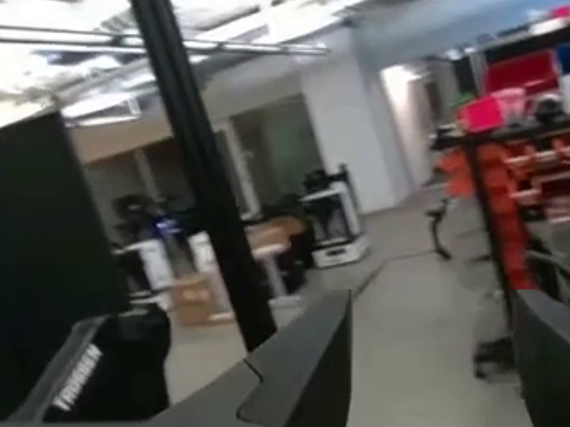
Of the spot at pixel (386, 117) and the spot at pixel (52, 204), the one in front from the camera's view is the spot at pixel (52, 204).
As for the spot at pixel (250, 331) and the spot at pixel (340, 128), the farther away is the spot at pixel (340, 128).
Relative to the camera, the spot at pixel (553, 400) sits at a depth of 0.08 metres.
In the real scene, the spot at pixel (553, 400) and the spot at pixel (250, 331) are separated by 0.58 metres, point to point.
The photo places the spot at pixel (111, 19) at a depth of 4.36 metres.
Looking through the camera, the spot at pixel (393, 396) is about 2.86 metres away.
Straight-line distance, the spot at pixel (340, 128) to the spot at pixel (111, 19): 2.54 metres.
